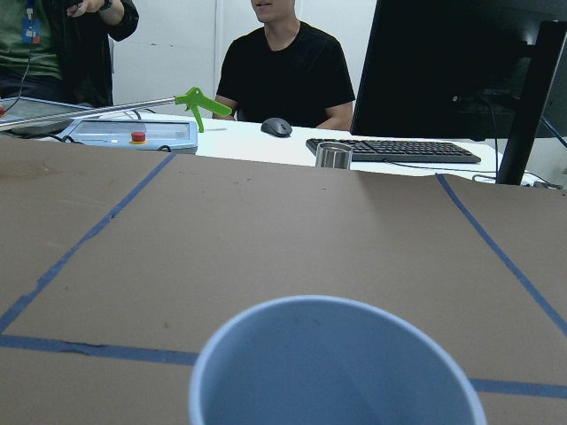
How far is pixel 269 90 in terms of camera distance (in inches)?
58.97

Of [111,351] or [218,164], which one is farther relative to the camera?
[218,164]

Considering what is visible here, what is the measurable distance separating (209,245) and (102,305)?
113 millimetres

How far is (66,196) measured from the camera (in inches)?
17.75

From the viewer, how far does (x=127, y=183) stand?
49.7cm

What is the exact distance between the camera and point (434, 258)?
0.395 m

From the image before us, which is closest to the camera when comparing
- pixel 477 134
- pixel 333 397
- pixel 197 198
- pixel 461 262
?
pixel 333 397

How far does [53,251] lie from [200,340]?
17.0cm

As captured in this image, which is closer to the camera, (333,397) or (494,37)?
(333,397)

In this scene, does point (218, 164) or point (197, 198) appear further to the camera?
point (218, 164)

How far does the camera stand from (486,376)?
261mm

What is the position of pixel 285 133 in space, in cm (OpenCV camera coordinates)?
(0.3, -22.0, 115.8)

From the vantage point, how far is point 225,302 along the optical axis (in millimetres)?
308

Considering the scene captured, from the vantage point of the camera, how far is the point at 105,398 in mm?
222

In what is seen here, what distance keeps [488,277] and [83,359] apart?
333 millimetres

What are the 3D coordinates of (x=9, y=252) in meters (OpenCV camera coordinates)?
(-0.230, 0.035, 0.341)

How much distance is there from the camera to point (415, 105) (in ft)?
2.228

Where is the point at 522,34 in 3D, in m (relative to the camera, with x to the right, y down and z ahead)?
(0.393, -0.293, 0.674)

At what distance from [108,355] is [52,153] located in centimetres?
42.3

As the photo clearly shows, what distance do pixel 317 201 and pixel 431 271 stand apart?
0.170 m

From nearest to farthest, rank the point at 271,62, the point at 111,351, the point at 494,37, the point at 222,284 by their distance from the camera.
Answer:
the point at 111,351 → the point at 222,284 → the point at 494,37 → the point at 271,62

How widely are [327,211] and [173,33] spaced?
2218mm

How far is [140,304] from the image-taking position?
297mm
